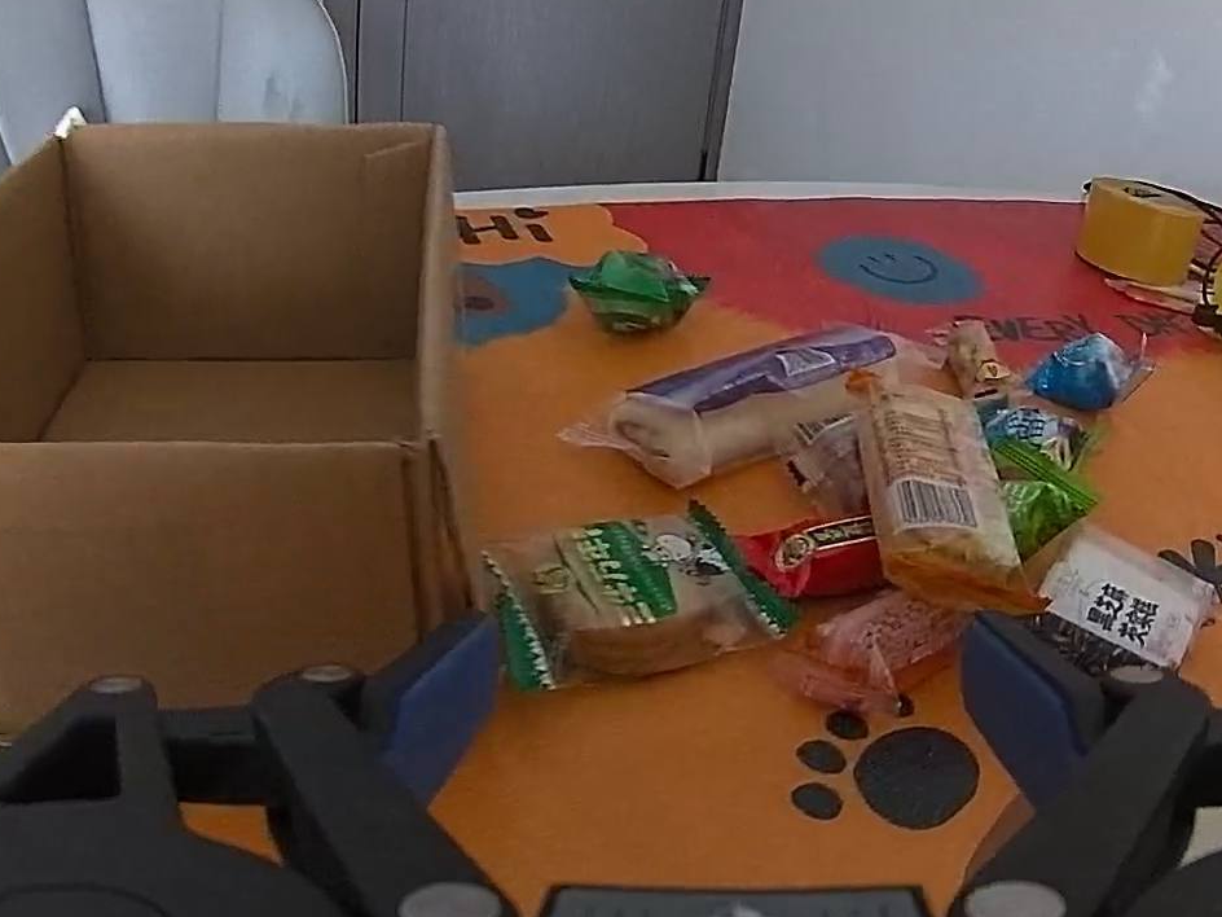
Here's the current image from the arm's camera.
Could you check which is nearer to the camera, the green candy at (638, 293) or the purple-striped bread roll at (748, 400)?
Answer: the purple-striped bread roll
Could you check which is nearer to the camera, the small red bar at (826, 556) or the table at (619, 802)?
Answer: the table
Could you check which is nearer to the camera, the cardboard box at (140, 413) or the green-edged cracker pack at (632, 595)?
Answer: the green-edged cracker pack
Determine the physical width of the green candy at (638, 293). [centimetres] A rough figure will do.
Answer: approximately 3 cm
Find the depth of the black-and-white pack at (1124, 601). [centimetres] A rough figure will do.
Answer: approximately 26 cm
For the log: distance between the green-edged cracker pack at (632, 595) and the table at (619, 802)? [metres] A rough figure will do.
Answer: approximately 0.06 m
